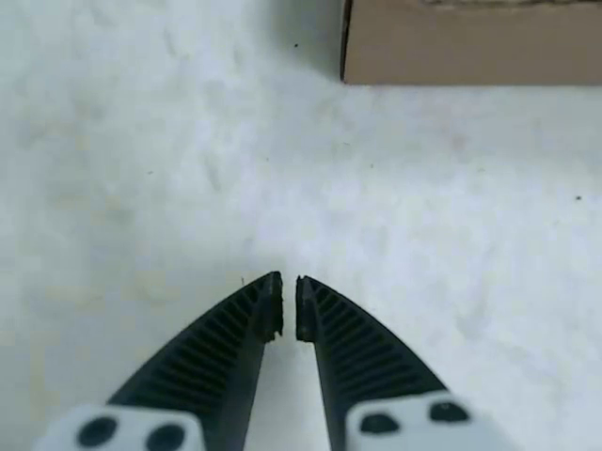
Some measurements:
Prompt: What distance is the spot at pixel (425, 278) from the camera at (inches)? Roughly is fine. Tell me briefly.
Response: Maybe 5 inches.

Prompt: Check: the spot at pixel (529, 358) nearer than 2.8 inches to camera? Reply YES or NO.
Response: NO

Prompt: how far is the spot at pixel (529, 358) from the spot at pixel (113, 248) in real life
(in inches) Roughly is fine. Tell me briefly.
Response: Straight line: 5 inches.

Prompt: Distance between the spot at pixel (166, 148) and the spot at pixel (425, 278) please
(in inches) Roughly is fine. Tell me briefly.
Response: Just about 4 inches.

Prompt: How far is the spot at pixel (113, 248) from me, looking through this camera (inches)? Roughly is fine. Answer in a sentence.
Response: Its depth is about 6 inches.

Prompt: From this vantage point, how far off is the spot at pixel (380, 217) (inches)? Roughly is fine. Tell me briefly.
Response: 5 inches.

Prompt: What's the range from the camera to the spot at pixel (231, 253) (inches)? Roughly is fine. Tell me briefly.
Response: Roughly 5 inches.

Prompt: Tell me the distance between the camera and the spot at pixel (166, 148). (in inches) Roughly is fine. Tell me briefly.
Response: Maybe 6 inches.

